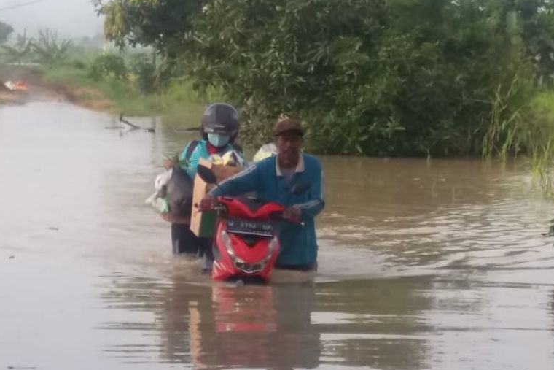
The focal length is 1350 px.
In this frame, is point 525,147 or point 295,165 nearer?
point 295,165

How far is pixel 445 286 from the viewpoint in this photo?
31.7 ft

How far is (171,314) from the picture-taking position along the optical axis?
8292 millimetres

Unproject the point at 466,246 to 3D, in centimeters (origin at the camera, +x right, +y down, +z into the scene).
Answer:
(166, 54, 1181)

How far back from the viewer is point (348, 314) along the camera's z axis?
8334 mm

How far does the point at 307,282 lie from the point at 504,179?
9.20 metres

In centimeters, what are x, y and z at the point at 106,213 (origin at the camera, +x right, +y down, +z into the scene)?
(-173, 29, 1376)

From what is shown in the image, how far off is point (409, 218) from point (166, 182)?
4349mm

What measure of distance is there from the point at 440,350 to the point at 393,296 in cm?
189

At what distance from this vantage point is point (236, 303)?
8.68 meters

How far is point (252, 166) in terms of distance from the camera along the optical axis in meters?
9.22

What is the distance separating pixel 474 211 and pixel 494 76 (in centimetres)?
848

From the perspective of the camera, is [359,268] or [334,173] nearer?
[359,268]

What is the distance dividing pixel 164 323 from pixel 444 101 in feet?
47.1

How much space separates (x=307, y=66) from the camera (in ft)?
72.3

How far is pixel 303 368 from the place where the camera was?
6717 mm

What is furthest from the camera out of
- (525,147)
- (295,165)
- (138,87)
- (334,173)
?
(138,87)

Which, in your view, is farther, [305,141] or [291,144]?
[305,141]

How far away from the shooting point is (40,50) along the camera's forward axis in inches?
2444

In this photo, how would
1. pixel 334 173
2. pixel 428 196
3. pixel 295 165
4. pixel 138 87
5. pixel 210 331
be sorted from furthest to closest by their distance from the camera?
1. pixel 138 87
2. pixel 334 173
3. pixel 428 196
4. pixel 295 165
5. pixel 210 331

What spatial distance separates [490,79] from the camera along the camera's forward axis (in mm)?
22529

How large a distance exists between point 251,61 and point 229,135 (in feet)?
42.6

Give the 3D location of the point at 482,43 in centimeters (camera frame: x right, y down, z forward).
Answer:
(343, -237, 2260)
